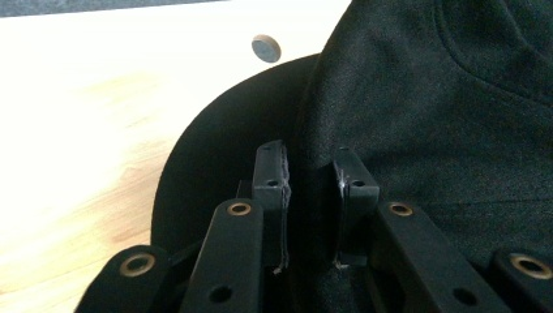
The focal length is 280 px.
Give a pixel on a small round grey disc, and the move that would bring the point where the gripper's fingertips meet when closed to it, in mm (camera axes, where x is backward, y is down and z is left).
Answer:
(266, 47), offset (-319, -168, 25)

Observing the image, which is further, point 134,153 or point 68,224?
point 134,153

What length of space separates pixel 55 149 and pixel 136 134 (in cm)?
7.5

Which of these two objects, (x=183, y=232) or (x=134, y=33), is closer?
(x=183, y=232)

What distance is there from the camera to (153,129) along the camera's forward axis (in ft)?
1.067

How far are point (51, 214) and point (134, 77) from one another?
168 millimetres

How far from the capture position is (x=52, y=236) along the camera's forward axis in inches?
10.25

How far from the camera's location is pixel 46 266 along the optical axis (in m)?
0.253

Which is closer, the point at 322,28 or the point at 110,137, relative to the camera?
the point at 110,137

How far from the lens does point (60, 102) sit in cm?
29.0

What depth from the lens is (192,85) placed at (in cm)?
36.0

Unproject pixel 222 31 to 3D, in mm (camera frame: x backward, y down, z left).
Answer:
(-402, -178, 77)

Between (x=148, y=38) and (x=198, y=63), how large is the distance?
66 millimetres

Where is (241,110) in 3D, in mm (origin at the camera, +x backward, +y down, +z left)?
(-142, -23, 17)

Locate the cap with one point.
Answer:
(444, 124)

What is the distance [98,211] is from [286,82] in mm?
245

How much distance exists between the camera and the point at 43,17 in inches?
11.97

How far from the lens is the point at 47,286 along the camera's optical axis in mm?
250

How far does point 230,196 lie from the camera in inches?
5.19
